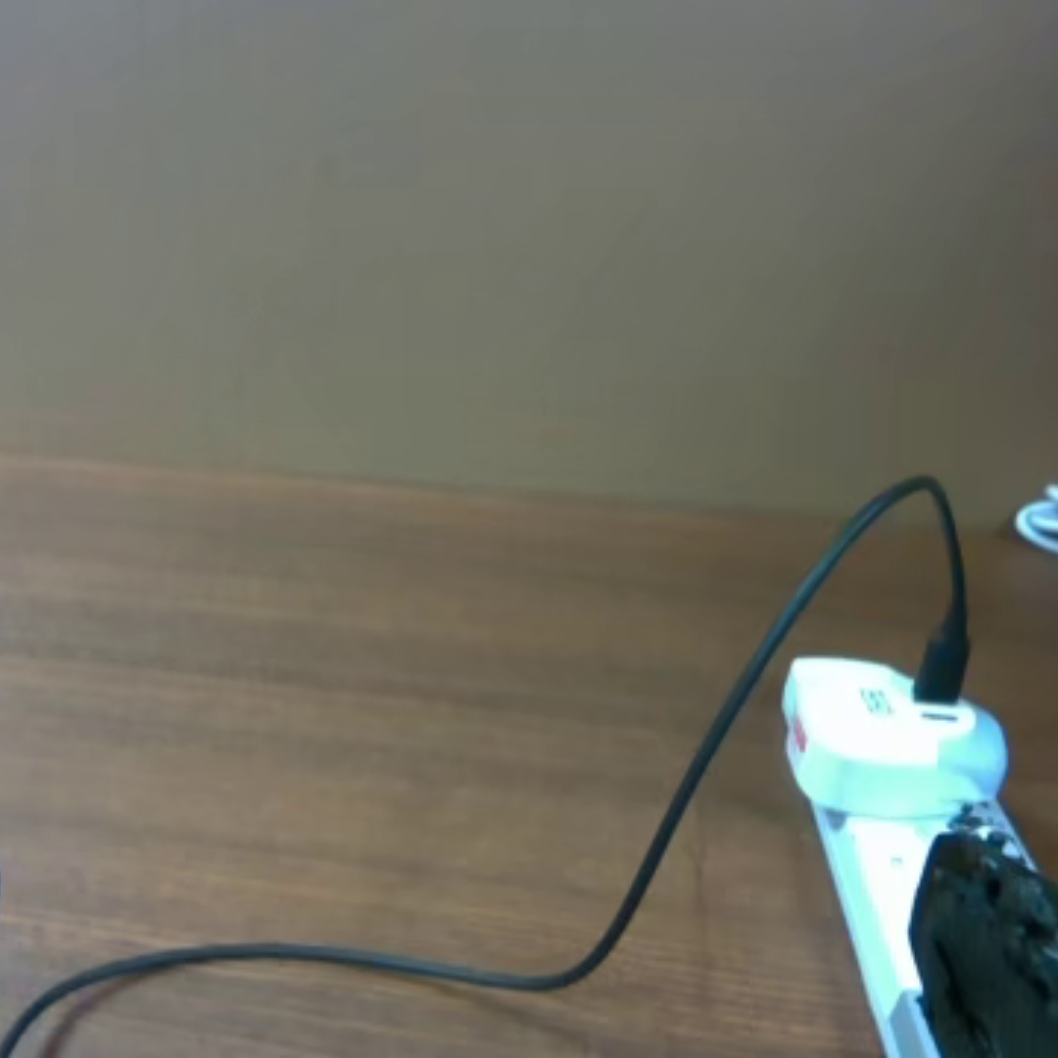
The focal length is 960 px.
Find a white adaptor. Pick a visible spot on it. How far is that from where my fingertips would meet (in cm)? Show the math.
Where the fingertips would meet: pixel (455, 876), depth ≈ 9.5 cm
White adaptor: pixel (894, 759), depth ≈ 32.4 cm
Ahead = object depth - fingertip depth = 32.4 - 9.5 = 22.9 cm
Right of the fingertips ≈ 14.9 cm
Down from the fingertips ≈ 4.5 cm
Distance = √(ahead² + right² + down²) = √(22.9² + 14.9² + 4.5²) = 27.7 cm
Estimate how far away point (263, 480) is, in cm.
63.7
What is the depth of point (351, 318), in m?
0.599
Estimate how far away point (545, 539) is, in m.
0.578
